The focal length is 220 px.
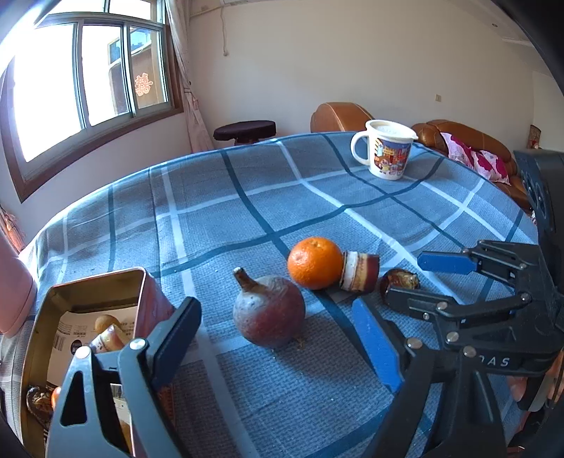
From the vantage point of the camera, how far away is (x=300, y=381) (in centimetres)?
12.1

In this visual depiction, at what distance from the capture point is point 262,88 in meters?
1.875

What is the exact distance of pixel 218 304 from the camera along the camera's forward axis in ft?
0.577

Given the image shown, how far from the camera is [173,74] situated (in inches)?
57.64

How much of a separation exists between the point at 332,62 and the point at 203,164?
2.279m

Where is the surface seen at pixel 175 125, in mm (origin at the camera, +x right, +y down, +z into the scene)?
(-968, -1115, 1710)

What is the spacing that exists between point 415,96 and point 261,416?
9.451 ft

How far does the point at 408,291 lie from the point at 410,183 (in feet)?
0.996

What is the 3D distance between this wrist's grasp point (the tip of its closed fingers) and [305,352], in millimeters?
50

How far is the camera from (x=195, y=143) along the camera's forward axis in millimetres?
2029

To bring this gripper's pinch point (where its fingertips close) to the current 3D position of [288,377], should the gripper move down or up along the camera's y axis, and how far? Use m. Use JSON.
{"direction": "down", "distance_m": 0.057}

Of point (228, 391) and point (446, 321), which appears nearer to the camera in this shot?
point (446, 321)

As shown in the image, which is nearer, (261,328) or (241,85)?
(261,328)

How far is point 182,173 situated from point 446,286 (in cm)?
37.8

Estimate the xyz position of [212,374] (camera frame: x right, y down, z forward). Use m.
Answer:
(-0.044, 0.094, 0.126)

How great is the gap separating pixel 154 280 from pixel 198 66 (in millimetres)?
2597

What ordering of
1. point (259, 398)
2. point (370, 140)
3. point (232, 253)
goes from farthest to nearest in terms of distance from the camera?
point (370, 140), point (232, 253), point (259, 398)

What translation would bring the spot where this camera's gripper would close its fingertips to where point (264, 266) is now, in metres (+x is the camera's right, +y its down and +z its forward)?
(-0.010, -0.011, 0.077)

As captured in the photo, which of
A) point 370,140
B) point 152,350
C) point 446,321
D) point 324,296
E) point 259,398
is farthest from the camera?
point 370,140

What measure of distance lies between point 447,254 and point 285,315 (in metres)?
0.142

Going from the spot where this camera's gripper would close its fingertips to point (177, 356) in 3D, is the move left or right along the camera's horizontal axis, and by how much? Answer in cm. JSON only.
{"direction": "left", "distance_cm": 4.3}

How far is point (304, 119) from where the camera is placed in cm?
208.1

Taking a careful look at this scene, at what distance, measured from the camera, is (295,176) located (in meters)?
0.349

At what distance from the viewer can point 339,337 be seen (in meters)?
0.145

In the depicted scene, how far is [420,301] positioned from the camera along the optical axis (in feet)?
0.372

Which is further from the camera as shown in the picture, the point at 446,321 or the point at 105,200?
the point at 105,200

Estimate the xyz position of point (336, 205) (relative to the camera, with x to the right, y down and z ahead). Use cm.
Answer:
(8.1, -4.8, 27.9)
